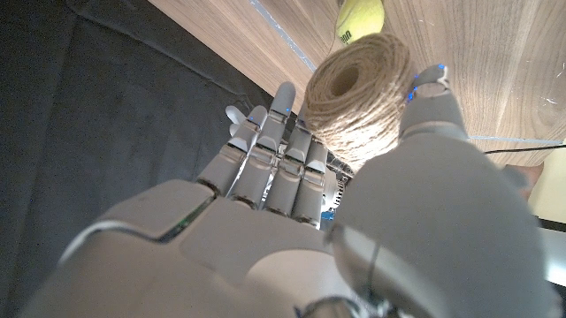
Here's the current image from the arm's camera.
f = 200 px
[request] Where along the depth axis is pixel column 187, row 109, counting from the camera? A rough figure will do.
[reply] 22 inches
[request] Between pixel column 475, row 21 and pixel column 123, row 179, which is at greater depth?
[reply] Pixel column 123, row 179
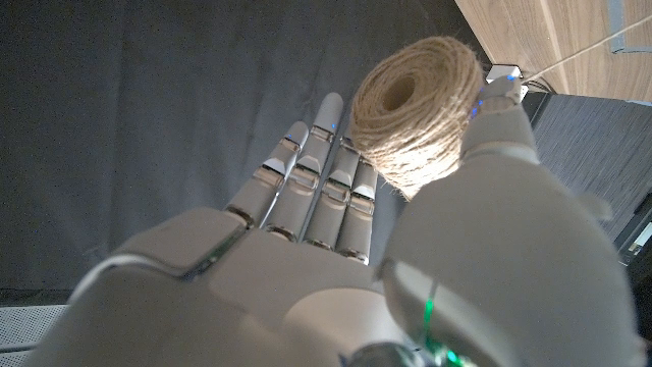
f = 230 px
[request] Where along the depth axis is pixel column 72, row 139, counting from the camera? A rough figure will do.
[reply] 14 inches
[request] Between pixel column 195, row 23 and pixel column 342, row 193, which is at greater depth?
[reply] Pixel column 195, row 23
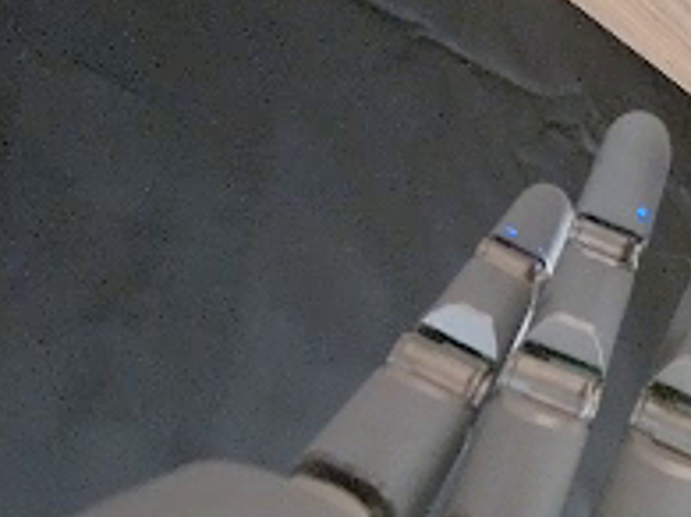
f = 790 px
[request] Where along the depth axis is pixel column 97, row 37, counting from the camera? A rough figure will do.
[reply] 19 inches
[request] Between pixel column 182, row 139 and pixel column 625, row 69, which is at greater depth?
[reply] Pixel column 625, row 69
